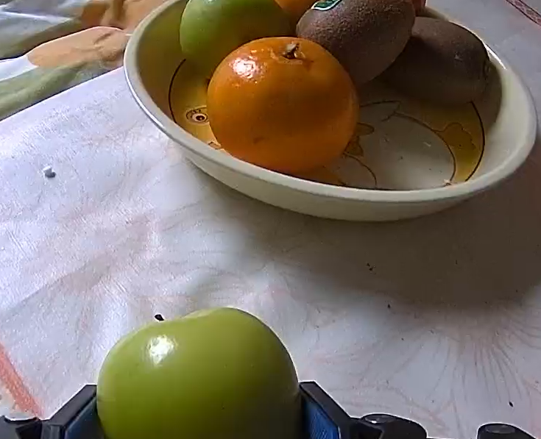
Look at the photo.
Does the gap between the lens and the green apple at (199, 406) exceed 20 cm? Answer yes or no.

no

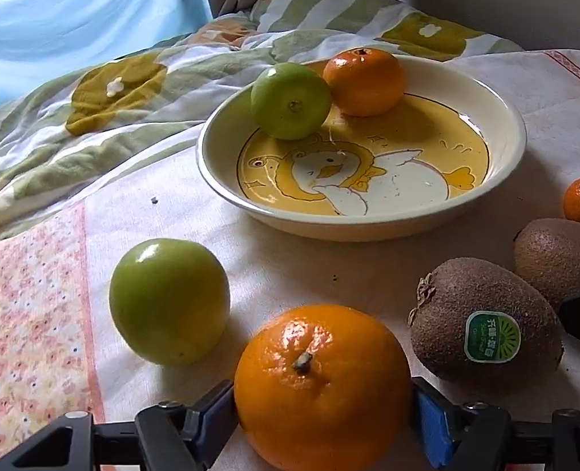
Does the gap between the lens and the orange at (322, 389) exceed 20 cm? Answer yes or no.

no

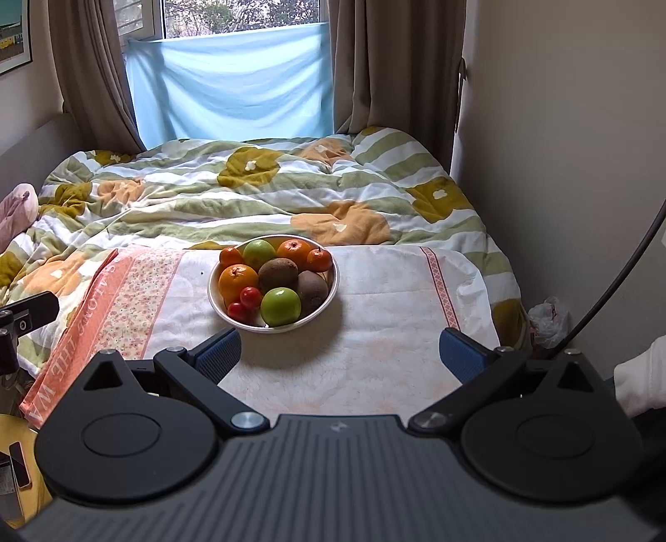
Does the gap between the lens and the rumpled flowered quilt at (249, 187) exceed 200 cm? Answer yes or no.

no

